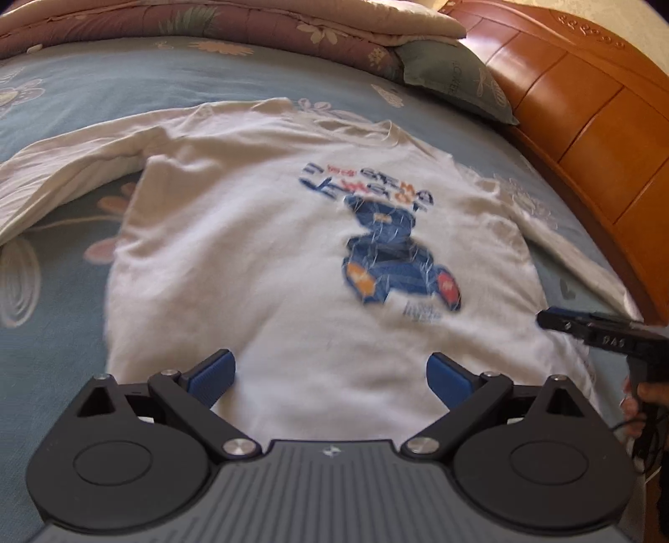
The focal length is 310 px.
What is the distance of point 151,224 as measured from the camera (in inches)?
6.78

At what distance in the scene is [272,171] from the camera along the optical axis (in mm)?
260

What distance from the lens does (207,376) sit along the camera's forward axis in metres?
0.107

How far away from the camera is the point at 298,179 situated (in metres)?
0.263

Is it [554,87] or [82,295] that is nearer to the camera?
[82,295]

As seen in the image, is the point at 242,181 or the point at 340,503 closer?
the point at 340,503

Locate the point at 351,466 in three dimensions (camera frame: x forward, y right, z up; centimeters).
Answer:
(5.5, 0.4, -3.7)

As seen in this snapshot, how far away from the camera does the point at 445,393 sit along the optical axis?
0.118 meters

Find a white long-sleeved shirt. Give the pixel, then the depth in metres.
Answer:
[259,259], 0.189 metres

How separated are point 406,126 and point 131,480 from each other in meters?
0.563

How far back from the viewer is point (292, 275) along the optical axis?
0.190m

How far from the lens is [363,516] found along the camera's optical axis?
0.135 ft

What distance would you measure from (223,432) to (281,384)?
0.082 m

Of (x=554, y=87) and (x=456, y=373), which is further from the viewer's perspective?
(x=554, y=87)

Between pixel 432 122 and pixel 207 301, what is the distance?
0.615m

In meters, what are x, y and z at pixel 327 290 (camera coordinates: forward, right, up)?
(0.191, -0.002, -0.005)

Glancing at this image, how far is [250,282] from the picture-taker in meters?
0.176

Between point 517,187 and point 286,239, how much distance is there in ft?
1.812

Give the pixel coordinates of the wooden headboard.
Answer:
[586,138]
